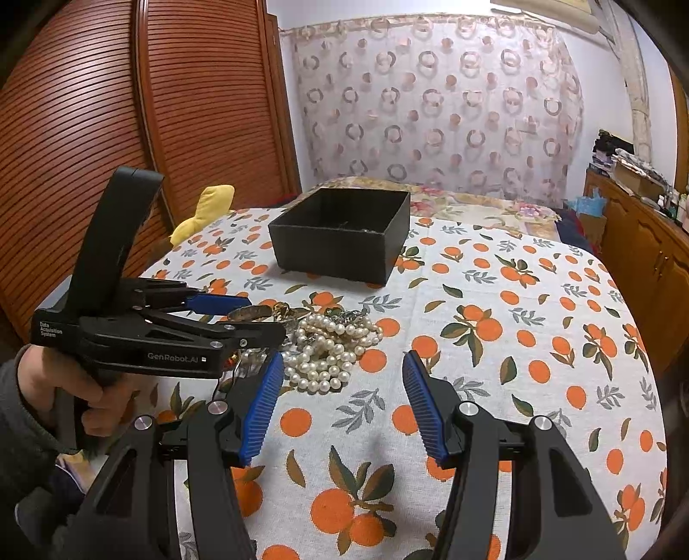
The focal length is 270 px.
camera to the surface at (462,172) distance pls 69.5in
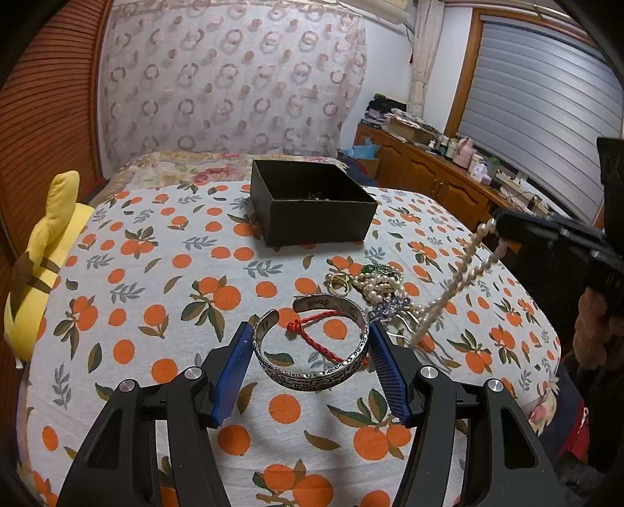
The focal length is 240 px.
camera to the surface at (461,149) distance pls 54.3in
